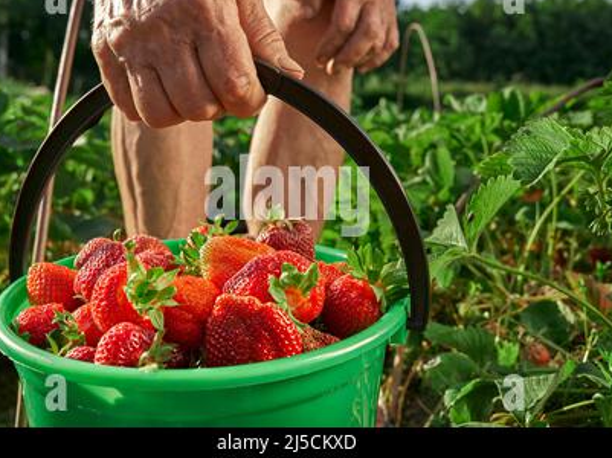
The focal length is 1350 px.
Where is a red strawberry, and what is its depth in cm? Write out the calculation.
Location: (281, 283)
Opposite edges: (237, 272), (324, 293)
Size in the image = √((324 - 237)² + (293 - 272)²) = 89 px
Physical size ≈ 5.2 cm
Distance = focal length · physical size / size in the image = 1350 · 5.2 / 89 = 78.9 cm
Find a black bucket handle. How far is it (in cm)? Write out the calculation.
Location: (286, 95)
Opposite edges: (38, 153), (405, 193)
Size in the image = √((405 - 38)² + (193 - 153)²) = 369 px
Physical size ≈ 20.7 cm
Distance = focal length · physical size / size in the image = 1350 · 20.7 / 369 = 75.7 cm
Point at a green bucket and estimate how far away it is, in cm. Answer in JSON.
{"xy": [215, 388], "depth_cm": 70.3}
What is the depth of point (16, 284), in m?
0.857
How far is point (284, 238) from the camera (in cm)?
86.6
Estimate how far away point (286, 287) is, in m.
0.761
